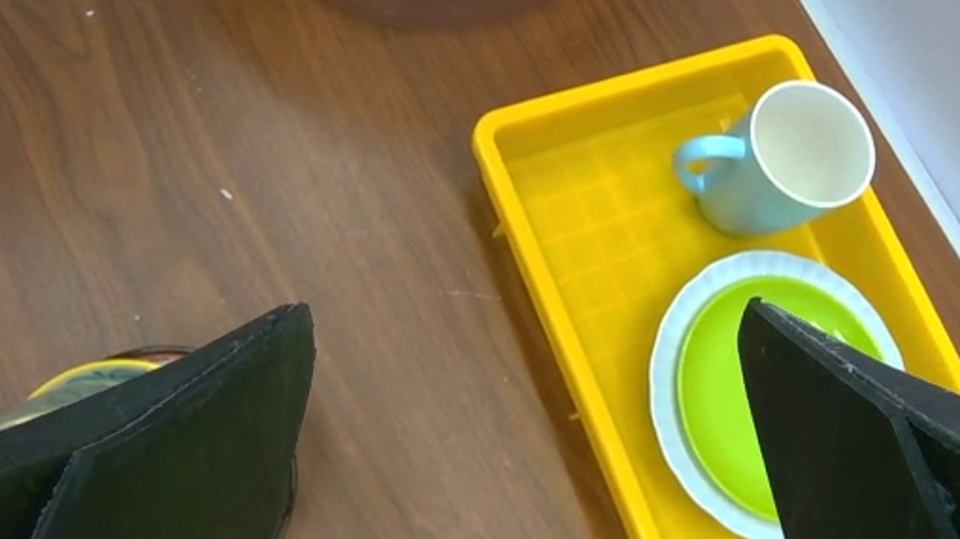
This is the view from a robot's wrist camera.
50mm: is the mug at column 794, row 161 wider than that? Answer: Yep
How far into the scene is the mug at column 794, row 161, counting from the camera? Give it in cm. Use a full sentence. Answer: In camera coordinates, the mug at column 794, row 161 has a depth of 45.3cm.
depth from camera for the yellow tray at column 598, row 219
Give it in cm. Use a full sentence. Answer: From the lens, the yellow tray at column 598, row 219 is about 50.7cm away.
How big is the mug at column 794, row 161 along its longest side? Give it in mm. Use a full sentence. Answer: A ruler laid along the mug at column 794, row 161 would read about 115mm.
